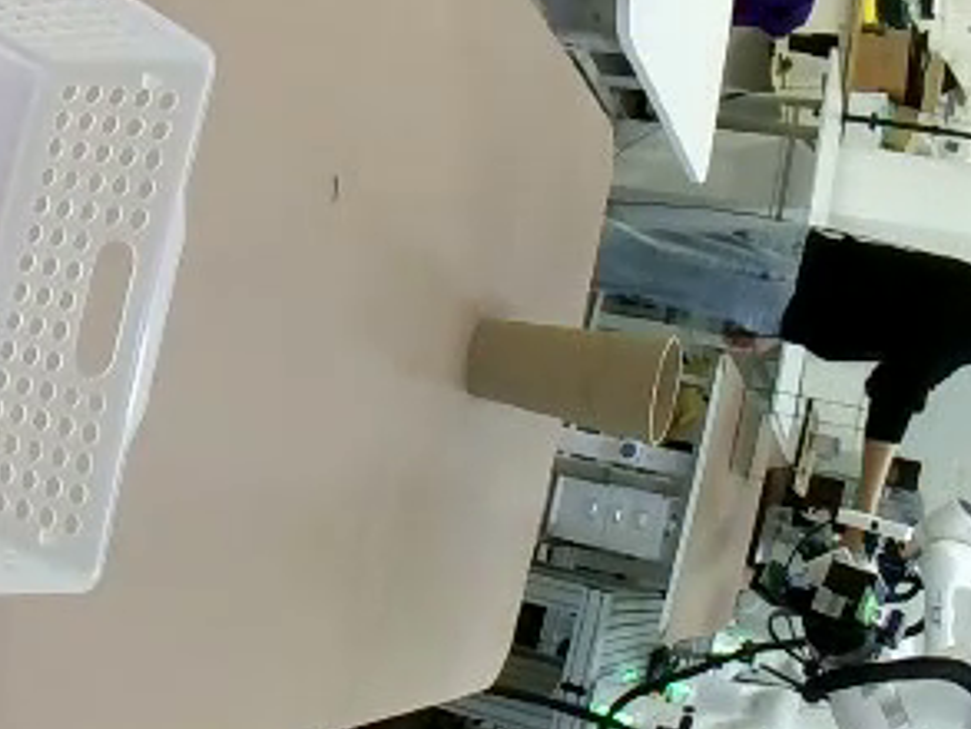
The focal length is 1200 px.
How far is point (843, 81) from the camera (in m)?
3.35
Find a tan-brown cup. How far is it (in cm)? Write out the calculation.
Pixel: (591, 379)
Edge pixels: (563, 418), (581, 330)
Span in the image = sqrt((581 - 563)**2 + (418 - 330)**2) = 90 px
Physical span ~ 7.0 cm
Distance = focal length * physical span / span in the image = 1200 * 7.0 / 90 = 93.3 cm
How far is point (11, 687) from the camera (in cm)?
52.1
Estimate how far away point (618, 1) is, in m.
1.28
